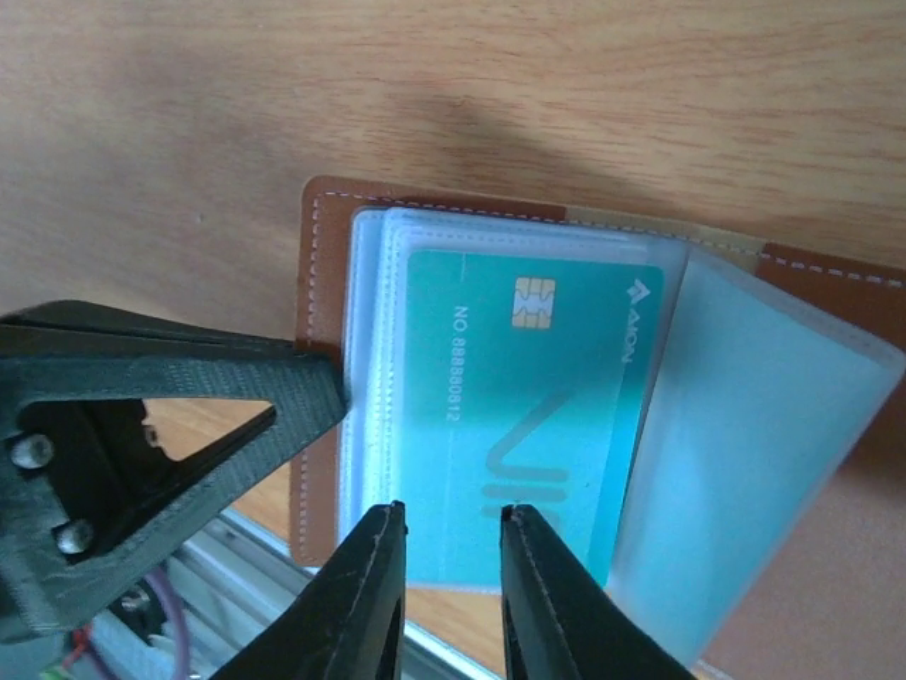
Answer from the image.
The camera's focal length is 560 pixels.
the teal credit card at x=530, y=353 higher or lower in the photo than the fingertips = higher
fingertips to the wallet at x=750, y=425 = 6 cm
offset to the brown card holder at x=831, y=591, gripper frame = 8 cm to the right, 3 cm down and 1 cm forward
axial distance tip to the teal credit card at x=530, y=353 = 4 cm
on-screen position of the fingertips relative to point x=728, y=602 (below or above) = above
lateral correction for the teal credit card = right
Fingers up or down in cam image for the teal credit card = up
